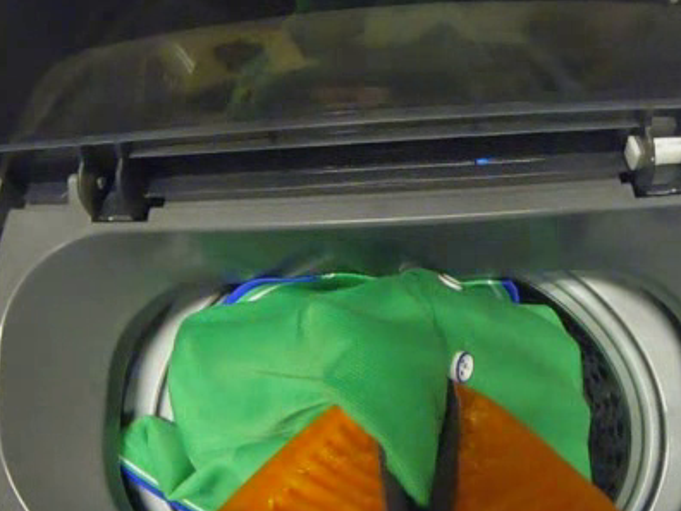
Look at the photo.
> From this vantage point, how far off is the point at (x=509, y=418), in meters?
Around 0.123 m.
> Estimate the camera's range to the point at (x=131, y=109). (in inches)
Around 7.7 in.
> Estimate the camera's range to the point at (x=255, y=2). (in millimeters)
Around 149 mm.
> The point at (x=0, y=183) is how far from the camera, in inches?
Around 9.1 in.
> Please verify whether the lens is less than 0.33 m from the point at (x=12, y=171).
Yes.
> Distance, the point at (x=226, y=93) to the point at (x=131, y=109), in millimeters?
Around 40 mm.
